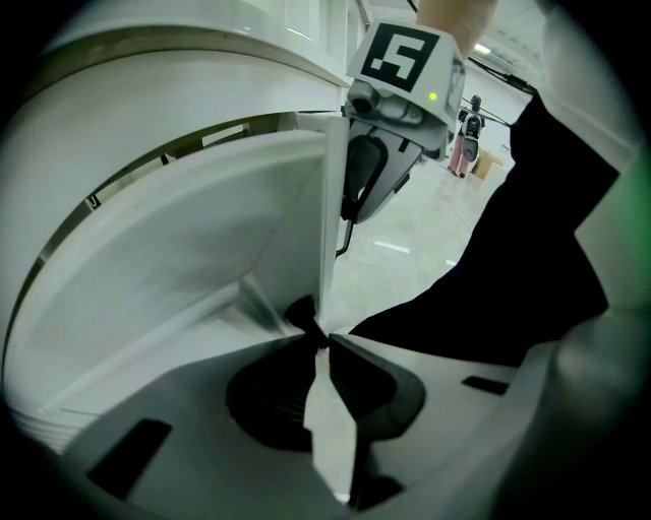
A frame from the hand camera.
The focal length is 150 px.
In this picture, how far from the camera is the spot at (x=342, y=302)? 0.684 m.
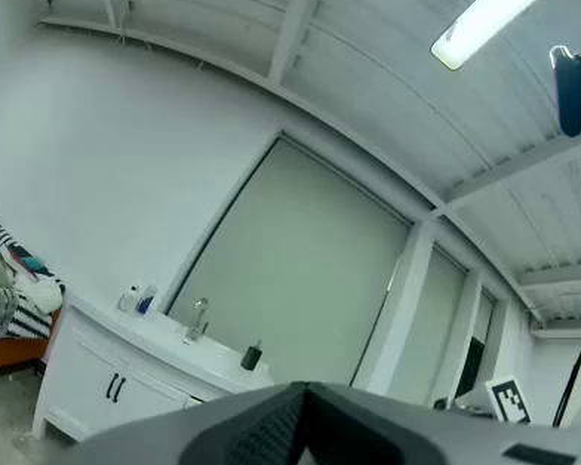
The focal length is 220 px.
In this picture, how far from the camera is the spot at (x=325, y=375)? 1.506 m.
